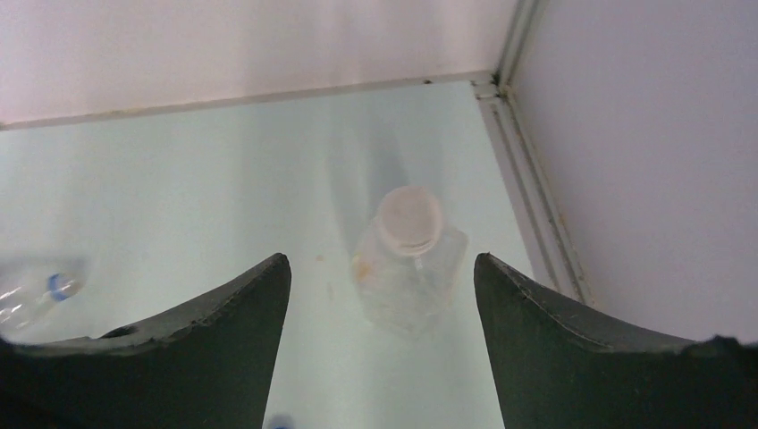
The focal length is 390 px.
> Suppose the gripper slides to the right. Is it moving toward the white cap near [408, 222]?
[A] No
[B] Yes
B
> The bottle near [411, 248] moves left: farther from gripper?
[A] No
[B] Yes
A
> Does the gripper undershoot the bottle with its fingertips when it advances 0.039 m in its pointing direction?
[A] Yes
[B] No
A
